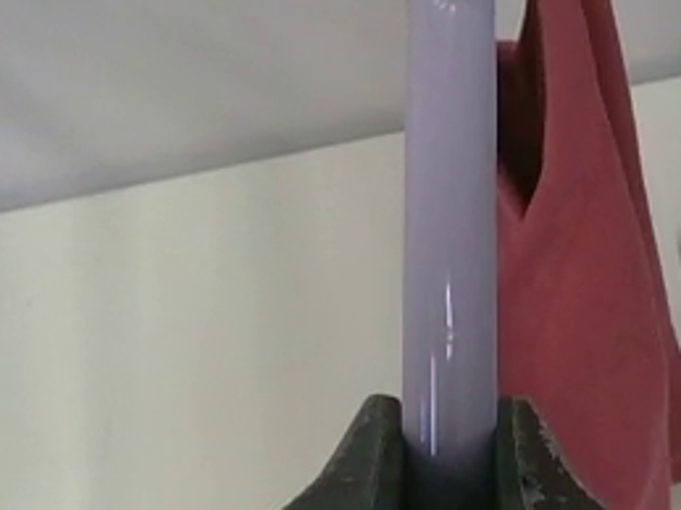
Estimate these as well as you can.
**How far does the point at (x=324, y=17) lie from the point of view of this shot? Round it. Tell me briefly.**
The depth of the point at (x=324, y=17) is 0.60m.

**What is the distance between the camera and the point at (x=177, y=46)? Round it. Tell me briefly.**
The camera depth at the point at (x=177, y=46) is 0.62m.

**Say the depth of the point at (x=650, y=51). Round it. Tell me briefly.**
Measured from the camera, the point at (x=650, y=51) is 0.64m away.

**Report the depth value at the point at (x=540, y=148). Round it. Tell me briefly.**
The point at (x=540, y=148) appears at a camera distance of 0.16m.

